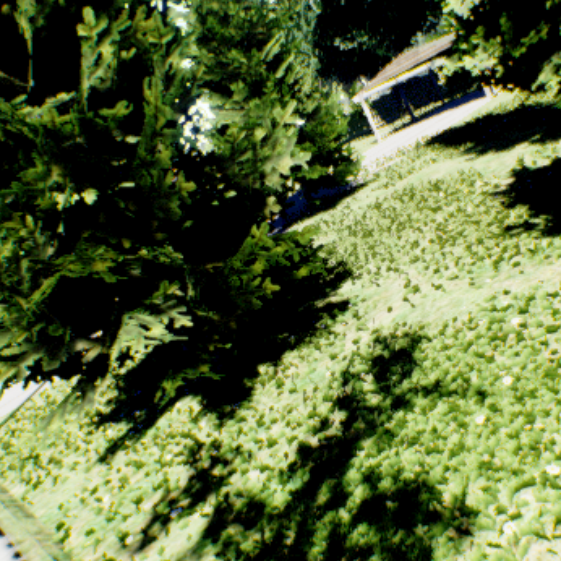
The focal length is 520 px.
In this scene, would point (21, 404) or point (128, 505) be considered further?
point (21, 404)

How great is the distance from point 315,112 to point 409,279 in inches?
495

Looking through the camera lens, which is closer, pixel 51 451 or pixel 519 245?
pixel 519 245

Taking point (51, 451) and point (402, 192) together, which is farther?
point (402, 192)

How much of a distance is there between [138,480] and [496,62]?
1101 cm

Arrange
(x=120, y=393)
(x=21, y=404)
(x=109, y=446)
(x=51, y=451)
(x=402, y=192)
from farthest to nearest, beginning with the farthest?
(x=402, y=192) > (x=21, y=404) > (x=120, y=393) > (x=51, y=451) > (x=109, y=446)

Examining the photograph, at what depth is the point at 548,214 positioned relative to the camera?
24.0 ft

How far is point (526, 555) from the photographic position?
277 cm

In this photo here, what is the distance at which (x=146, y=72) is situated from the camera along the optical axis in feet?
20.7

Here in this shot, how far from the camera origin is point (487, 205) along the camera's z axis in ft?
29.9

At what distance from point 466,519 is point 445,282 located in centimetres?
418

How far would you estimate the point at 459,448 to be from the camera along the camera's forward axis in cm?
376

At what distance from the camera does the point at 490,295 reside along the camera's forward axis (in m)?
5.72

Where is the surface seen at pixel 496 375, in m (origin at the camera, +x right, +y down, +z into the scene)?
(1.89, 0.82, 4.29)

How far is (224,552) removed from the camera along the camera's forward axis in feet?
13.6

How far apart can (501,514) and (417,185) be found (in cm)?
1254

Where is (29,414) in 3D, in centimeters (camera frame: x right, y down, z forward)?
(-512, 280, 1171)

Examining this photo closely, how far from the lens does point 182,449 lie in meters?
6.31

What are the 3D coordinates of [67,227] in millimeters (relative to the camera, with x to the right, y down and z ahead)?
(-2457, -625, 6531)

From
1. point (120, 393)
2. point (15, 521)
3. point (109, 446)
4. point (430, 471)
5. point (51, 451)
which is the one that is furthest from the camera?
point (120, 393)

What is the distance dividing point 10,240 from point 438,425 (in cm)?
403

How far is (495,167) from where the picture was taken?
11866mm

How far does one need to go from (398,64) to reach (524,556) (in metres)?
34.6
